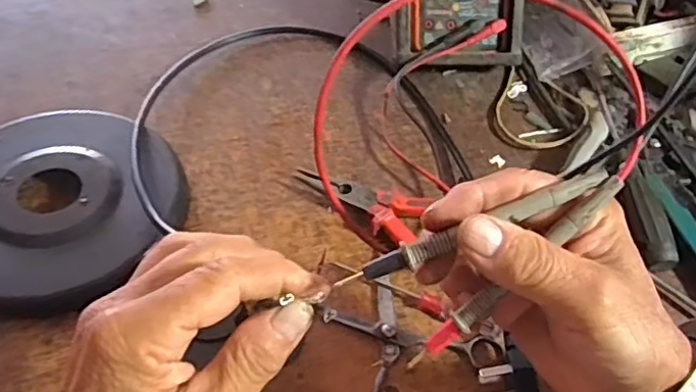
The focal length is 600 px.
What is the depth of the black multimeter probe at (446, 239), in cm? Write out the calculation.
Edges: (336, 287), (607, 173)
True size ~ 12.3 cm
Size in the image = sqrt((607 - 336)**2 + (287 - 173)**2) = 294 px
Depth = focal length * true size / size in the image = 600 * 12.3 / 294 = 25.1 cm
